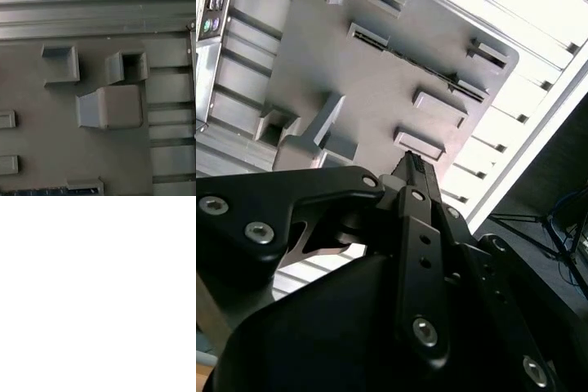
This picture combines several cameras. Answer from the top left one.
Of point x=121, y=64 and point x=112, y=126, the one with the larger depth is point x=121, y=64.
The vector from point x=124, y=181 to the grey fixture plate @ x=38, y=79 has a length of 144 millimeters.
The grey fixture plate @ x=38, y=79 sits 358 millimeters from the camera.
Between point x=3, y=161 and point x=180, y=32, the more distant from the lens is point x=180, y=32.
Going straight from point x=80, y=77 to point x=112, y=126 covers 147 millimeters.
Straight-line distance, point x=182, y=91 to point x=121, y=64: 97 millimeters.
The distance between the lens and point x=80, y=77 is 371 millimeters.
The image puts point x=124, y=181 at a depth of 375 millimeters.
